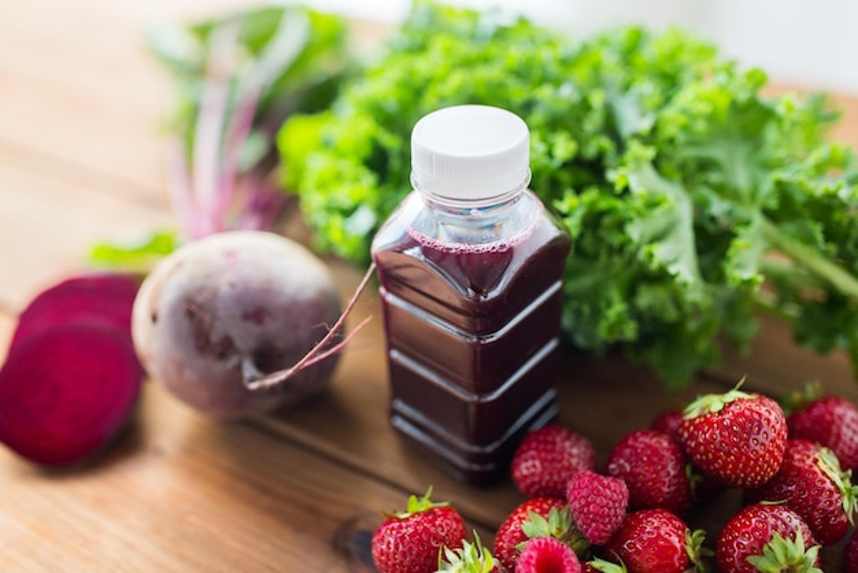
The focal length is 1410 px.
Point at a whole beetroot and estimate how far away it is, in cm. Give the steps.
Pixel: (236, 321)
Endpoints: (135, 343), (337, 299)
Span in the image = √((337 - 135)² + (343 - 299)²) = 207 px
True span ≈ 7.7 cm
Depth = focal length × true span / span in the image = 1410 × 7.7 / 207 = 52.4 cm
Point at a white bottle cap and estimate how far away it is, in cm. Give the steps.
Pixel: (470, 154)
Endpoints: (411, 158), (529, 150)
Span in the image = √((529 - 411)² + (158 - 150)²) = 118 px
True span ≈ 3.7 cm
Depth = focal length × true span / span in the image = 1410 × 3.7 / 118 = 44.2 cm
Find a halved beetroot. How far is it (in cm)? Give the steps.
Pixel: (81, 305)
Endpoints: (18, 320), (139, 287)
Span in the image = √((139 - 18)² + (320 - 287)²) = 125 px
True span ≈ 5.0 cm
Depth = focal length × true span / span in the image = 1410 × 5.0 / 125 = 56.4 cm
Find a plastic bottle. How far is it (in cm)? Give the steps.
Pixel: (470, 292)
Endpoints: (470, 106), (470, 481)
Span in the image = 481 - 106 = 375 px
True span ≈ 12.6 cm
Depth = focal length × true span / span in the image = 1410 × 12.6 / 375 = 47.4 cm
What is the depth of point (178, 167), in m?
0.67
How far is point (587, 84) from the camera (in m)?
0.56
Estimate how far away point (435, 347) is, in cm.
49.0
